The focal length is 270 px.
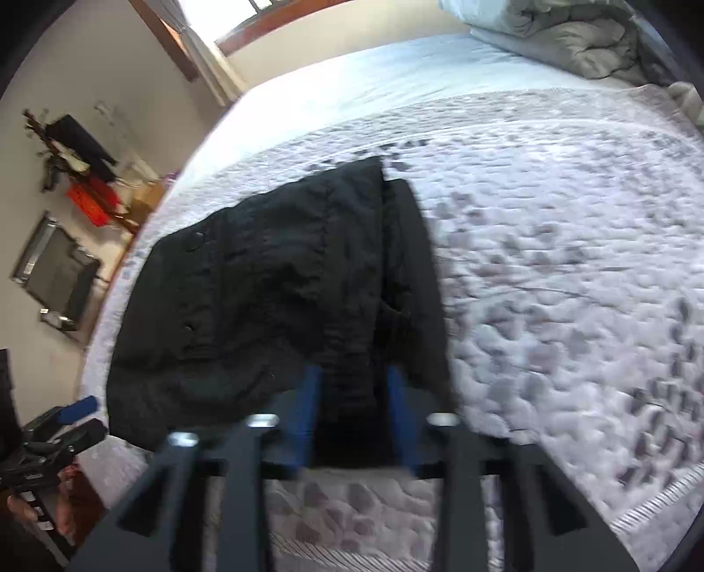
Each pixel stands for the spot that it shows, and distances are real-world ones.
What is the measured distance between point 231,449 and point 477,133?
1.231 feet

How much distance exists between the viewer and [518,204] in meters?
0.191

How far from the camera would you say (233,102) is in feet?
4.115

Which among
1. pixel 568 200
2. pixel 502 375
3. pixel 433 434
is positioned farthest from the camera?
pixel 568 200

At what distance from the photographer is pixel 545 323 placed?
141 mm

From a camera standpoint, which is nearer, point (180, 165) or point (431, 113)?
point (431, 113)

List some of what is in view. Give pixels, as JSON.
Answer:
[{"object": "pants", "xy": [285, 286]}]

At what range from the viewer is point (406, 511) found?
124mm

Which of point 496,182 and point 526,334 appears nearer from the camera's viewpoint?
point 526,334

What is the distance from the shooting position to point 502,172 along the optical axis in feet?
0.714

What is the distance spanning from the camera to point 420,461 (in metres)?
0.062

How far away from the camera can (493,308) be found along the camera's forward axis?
6.36 inches

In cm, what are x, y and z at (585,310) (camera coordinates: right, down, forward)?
(15.6, 0.7, 13.1)

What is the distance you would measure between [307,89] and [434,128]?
25.19 inches

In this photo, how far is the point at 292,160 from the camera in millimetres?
391

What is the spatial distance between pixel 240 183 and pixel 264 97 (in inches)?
29.98

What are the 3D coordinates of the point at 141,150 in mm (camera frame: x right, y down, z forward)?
(-1730, -1219, 1458)
